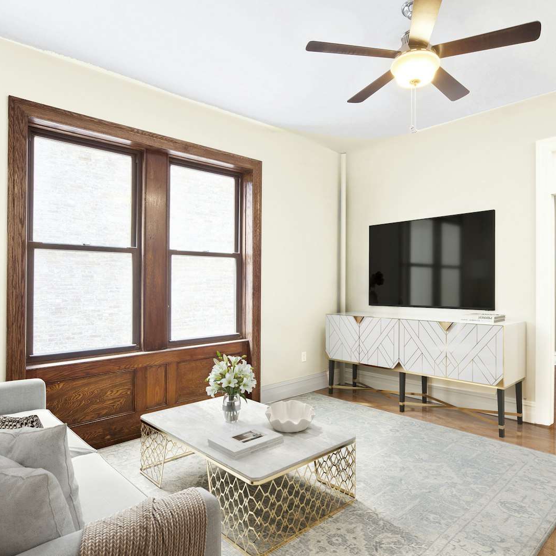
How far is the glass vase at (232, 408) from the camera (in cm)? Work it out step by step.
Opposite edges: (231, 395), (231, 422)
Actual size ≈ 16.0 cm
Apparent size = 422 - 395 = 27 px
Focal length ≈ 420 px
Depth = focal length × actual size / apparent size = 420 × 16.0 / 27 = 248.9 cm
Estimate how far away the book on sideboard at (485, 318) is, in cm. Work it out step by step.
Opposite edges: (460, 318), (505, 318)
Actual size ≈ 37.7 cm
Apparent size = 505 - 460 = 45 px
Depth = focal length × actual size / apparent size = 420 × 37.7 / 45 = 351.9 cm
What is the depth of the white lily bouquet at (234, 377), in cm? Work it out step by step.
Opposite edges: (205, 378), (255, 378)
Actual size ≈ 28.4 cm
Apparent size = 255 - 205 = 50 px
Depth = focal length × actual size / apparent size = 420 × 28.4 / 50 = 238.6 cm
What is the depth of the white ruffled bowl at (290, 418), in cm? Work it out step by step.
Opposite edges: (266, 416), (314, 411)
Actual size ≈ 28.2 cm
Apparent size = √((314 - 266)² + (416 - 411)²) = 48 px
Depth = focal length × actual size / apparent size = 420 × 28.2 / 48 = 246.8 cm
